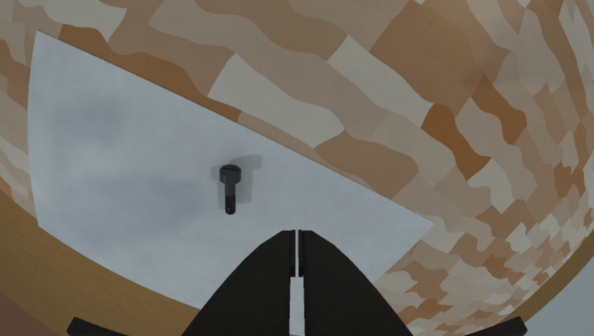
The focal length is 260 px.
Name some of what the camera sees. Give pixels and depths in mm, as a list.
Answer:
- bolt (230,179): 169 mm

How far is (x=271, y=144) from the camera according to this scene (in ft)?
0.570

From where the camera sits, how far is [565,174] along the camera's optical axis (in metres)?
0.202

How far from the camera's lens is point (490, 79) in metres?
0.153

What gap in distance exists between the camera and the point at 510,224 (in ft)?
0.757

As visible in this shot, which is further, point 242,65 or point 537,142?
point 537,142

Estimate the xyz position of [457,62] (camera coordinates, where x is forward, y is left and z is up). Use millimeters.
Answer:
(148, -111, 73)

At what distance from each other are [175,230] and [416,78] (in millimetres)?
224

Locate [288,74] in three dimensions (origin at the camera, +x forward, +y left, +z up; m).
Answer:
(0.153, 0.005, 0.056)

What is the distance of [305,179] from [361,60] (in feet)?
0.296

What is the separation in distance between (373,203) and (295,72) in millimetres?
117

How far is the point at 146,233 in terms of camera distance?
21.2 centimetres

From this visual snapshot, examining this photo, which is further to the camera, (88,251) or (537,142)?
(88,251)

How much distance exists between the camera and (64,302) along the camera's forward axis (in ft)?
5.137

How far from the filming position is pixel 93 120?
0.157 metres

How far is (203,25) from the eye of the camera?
135 millimetres

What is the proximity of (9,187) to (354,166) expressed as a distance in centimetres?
39.8
